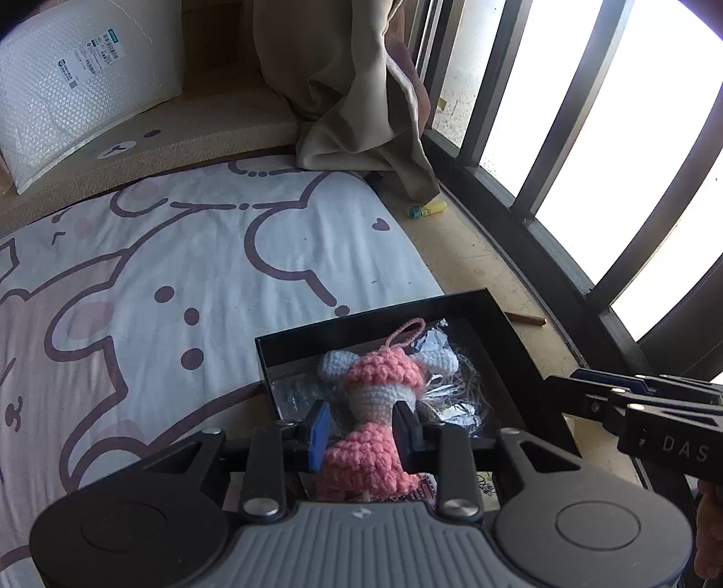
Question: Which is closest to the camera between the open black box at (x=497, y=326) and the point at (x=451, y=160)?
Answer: Pretty sure it's the open black box at (x=497, y=326).

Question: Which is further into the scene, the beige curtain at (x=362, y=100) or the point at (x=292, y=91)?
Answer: The point at (x=292, y=91) is further away.

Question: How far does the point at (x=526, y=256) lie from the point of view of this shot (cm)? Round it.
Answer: Maybe 37 cm.

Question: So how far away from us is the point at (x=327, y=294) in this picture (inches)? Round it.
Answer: Roughly 13 in.

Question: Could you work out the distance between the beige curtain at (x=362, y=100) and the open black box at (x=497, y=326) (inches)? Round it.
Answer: I get 13 in.

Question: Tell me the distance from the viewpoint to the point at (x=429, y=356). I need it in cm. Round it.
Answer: About 23 cm.

